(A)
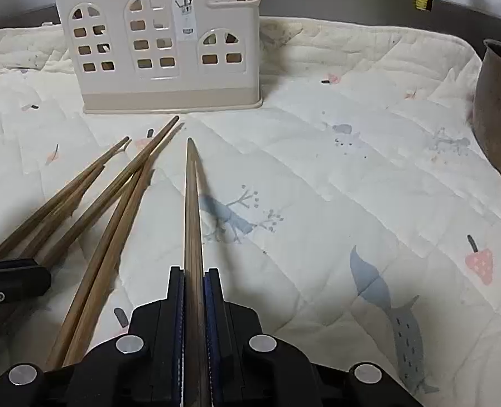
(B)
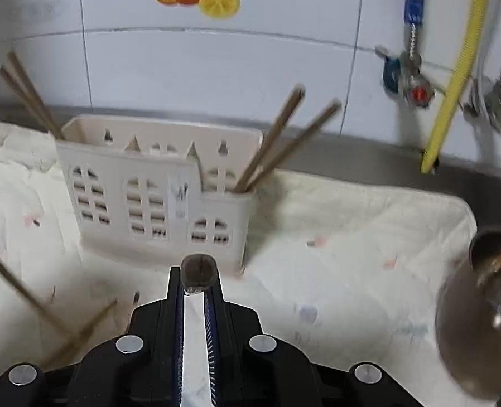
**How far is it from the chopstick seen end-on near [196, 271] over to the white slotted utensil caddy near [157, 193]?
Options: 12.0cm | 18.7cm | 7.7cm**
18.7cm

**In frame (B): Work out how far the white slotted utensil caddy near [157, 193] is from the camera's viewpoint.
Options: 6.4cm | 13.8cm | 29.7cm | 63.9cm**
29.7cm

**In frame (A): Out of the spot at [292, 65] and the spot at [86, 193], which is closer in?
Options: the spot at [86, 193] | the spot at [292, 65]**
the spot at [86, 193]

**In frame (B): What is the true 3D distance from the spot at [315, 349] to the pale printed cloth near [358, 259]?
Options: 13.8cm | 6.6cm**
13.8cm

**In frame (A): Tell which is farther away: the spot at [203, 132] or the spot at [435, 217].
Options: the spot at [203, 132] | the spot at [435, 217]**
the spot at [203, 132]

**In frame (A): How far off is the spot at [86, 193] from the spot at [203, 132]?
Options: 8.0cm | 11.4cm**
11.4cm

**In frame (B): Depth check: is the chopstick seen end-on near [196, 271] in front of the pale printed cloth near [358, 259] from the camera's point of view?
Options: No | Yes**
Yes

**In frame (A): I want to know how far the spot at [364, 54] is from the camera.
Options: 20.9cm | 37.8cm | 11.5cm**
37.8cm

